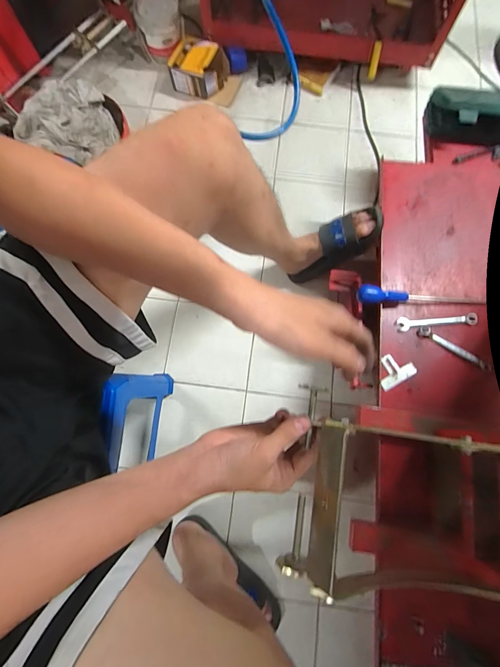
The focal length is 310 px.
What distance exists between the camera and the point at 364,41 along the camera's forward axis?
0.842 metres

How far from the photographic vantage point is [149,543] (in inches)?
13.35

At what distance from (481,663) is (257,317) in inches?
23.88

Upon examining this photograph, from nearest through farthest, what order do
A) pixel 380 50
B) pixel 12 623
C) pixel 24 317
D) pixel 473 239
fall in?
pixel 12 623 → pixel 24 317 → pixel 473 239 → pixel 380 50

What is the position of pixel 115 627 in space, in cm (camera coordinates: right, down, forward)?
(-10.8, 23.5, 25.1)

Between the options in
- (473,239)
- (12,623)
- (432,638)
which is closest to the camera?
(12,623)

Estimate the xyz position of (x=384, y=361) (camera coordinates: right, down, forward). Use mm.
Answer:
(245, 51, 572)

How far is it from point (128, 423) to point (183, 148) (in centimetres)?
60.0

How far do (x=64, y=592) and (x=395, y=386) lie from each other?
0.526 meters

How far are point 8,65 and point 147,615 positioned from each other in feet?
4.115

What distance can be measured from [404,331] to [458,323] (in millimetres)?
99

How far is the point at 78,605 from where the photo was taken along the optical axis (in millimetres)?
264

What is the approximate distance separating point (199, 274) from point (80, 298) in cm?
16.5

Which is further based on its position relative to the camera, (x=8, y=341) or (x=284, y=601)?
(x=284, y=601)

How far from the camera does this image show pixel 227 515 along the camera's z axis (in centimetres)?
66.2

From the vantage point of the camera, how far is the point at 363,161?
862mm

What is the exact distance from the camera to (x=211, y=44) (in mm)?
888

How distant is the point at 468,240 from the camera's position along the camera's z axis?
616mm

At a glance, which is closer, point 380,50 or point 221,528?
point 221,528

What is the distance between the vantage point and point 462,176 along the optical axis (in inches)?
25.69

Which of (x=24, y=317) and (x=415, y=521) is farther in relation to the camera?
(x=415, y=521)

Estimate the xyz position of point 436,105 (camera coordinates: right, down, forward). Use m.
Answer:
(0.382, -0.467, 0.643)

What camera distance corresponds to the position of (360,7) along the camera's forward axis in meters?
0.887
